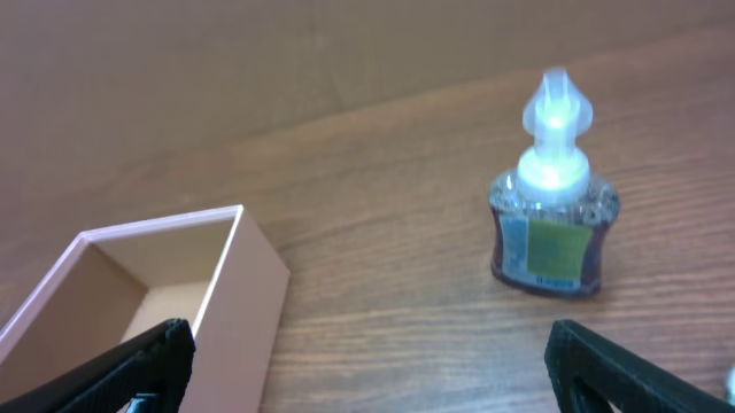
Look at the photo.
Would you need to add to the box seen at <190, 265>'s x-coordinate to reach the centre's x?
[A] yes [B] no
A
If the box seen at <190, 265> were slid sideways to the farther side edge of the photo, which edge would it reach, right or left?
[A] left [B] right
B
